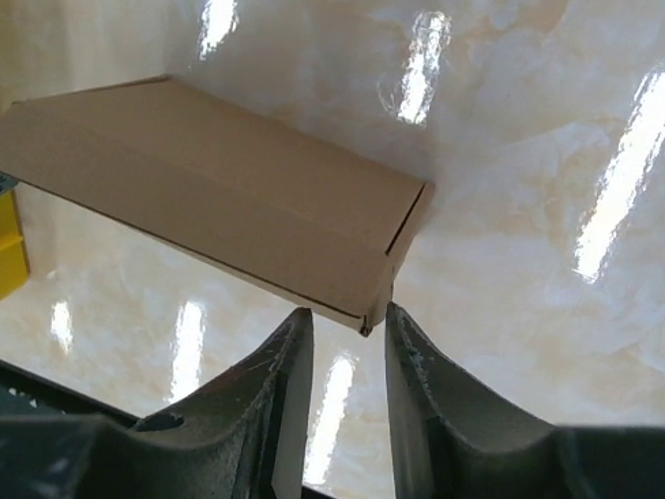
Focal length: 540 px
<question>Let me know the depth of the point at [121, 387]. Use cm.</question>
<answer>33 centimeters or so.</answer>
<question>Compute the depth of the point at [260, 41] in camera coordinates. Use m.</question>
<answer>0.22 meters or so.</answer>
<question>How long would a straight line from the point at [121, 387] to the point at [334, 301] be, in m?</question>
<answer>About 0.24 meters apart.</answer>
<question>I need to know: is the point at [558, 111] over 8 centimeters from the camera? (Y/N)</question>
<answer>Y.</answer>
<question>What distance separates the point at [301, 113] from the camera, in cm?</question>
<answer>23 centimeters, roughly.</answer>
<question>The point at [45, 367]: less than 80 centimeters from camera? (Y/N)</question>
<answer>Y.</answer>
